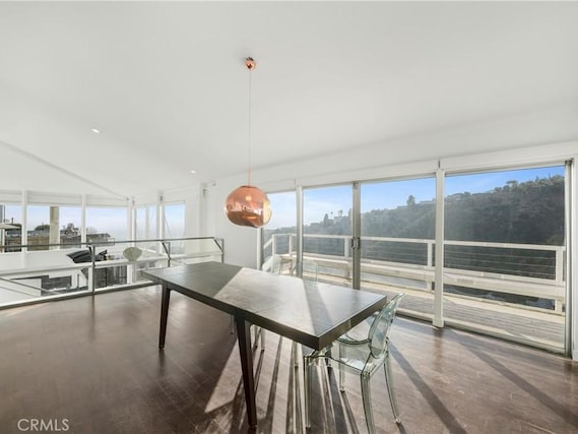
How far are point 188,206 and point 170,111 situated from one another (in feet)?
12.1

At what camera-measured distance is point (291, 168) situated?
4.70m

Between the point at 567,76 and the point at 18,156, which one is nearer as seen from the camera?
the point at 567,76

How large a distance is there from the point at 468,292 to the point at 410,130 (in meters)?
2.12

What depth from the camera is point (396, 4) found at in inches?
67.6

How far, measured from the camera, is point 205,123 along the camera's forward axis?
3750 mm

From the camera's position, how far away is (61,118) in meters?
4.23

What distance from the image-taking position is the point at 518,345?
260 cm

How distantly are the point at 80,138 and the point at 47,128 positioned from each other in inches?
19.1

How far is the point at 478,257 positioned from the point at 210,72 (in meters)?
3.66

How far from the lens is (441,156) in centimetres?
303

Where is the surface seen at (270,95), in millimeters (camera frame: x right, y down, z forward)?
(-204, -1391, 2884)

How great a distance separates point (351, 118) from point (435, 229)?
173 cm

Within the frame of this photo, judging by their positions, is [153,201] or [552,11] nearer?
[552,11]

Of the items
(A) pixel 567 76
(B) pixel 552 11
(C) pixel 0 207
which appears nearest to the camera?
(B) pixel 552 11

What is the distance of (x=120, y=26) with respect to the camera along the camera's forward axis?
2.24 m

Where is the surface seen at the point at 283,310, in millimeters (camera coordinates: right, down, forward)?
(-30, 601, 1621)

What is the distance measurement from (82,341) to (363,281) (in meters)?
3.55

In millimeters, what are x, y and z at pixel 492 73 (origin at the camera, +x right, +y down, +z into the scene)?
(1754, -1235, 2140)

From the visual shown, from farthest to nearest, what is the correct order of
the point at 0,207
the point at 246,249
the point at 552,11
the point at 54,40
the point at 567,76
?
the point at 0,207, the point at 246,249, the point at 54,40, the point at 567,76, the point at 552,11

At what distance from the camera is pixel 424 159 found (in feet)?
10.3

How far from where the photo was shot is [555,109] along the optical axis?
237cm

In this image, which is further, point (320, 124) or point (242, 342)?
point (320, 124)
